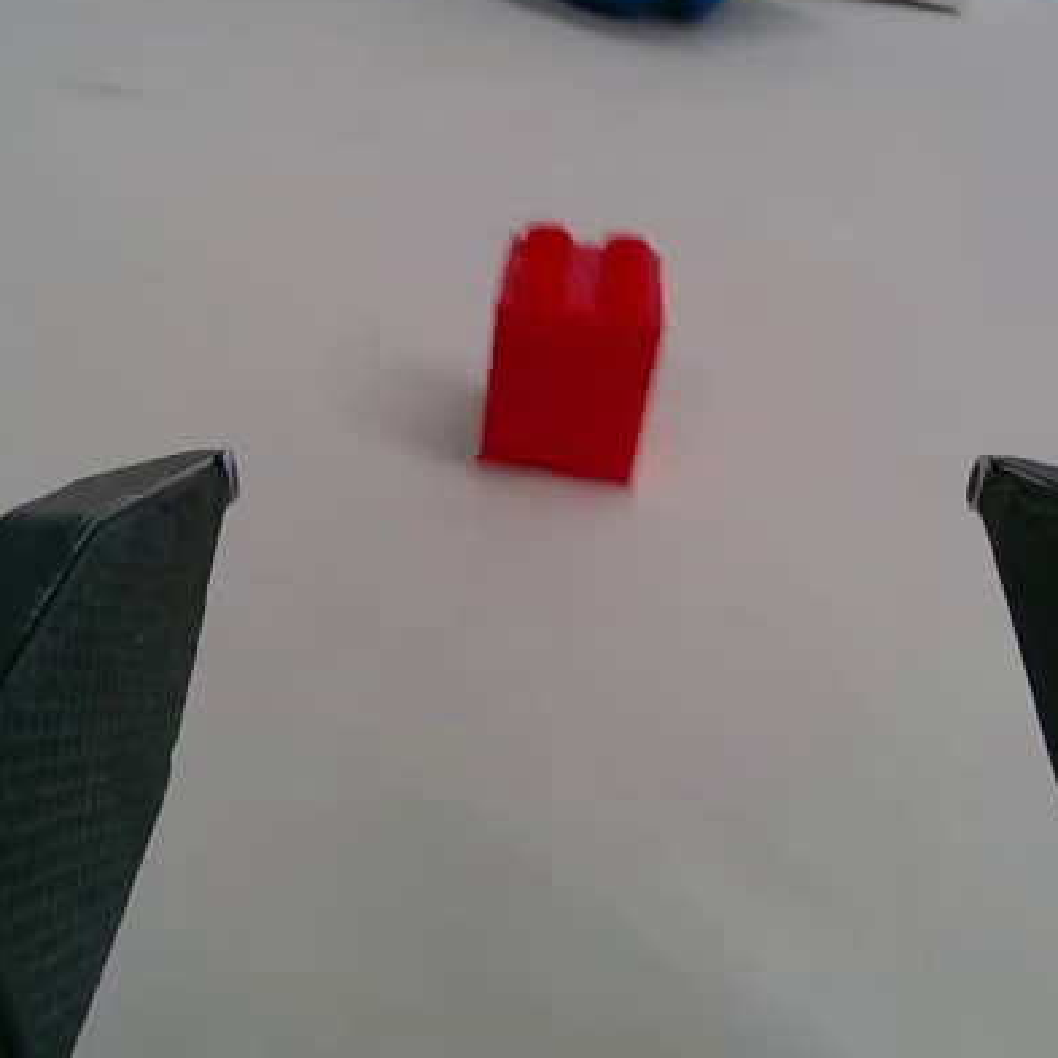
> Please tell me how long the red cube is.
4.8 cm
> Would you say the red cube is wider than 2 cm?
yes
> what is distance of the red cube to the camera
20.8 cm
